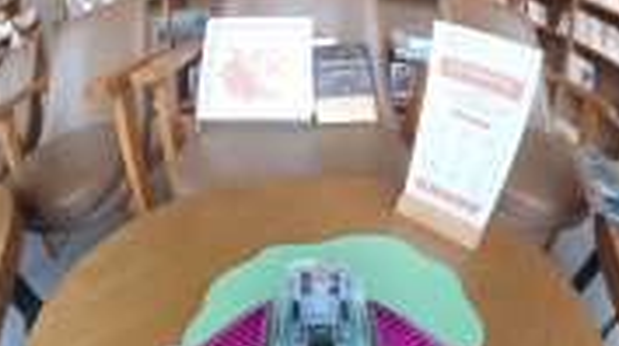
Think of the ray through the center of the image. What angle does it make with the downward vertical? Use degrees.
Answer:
55
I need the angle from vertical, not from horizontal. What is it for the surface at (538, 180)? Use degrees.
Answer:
90
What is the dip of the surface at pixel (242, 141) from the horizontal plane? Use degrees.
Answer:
1
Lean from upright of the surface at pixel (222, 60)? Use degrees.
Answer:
31
